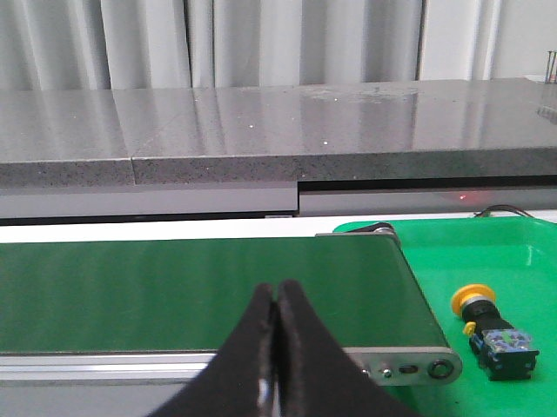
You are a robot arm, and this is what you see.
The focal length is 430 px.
Of the green tray and the button, the camera is farther from the green tray.
The button is approximately 3.6 cm in width.
The distance from the camera to the green conveyor belt comes out to 33.8 cm.
